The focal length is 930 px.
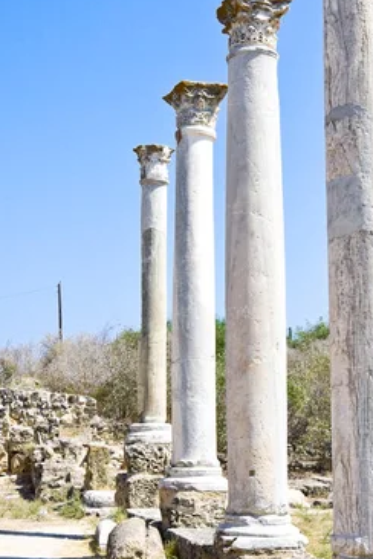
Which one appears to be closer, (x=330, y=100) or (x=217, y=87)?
(x=330, y=100)

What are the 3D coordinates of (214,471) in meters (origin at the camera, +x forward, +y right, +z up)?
(12.22, 0.37, -2.50)

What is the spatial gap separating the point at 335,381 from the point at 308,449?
23073 millimetres

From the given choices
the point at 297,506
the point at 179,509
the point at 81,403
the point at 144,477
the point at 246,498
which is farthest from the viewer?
the point at 81,403

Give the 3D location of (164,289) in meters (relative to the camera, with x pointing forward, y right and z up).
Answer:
(17.24, -0.41, -0.18)

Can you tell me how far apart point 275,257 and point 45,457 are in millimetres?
13355

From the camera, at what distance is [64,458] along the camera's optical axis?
71.0 feet

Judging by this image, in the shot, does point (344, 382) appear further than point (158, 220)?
No

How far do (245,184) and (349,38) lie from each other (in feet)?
9.73

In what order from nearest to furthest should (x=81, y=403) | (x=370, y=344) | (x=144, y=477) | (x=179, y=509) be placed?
(x=370, y=344)
(x=179, y=509)
(x=144, y=477)
(x=81, y=403)

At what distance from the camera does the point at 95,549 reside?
43.7 ft

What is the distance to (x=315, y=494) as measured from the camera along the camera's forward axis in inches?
881

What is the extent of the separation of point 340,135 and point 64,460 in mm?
16167

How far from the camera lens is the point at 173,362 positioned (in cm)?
1238

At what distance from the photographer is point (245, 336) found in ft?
30.0

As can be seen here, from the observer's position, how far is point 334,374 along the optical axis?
6553 mm

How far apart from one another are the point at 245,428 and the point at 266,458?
13.8 inches

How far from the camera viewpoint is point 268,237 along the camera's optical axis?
9350 millimetres

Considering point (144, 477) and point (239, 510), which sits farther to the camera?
point (144, 477)

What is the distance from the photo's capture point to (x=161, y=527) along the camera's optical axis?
12.2 meters

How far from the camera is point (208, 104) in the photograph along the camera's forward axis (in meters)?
13.0

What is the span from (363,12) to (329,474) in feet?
73.2

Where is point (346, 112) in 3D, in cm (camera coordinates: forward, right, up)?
(662, 115, 121)
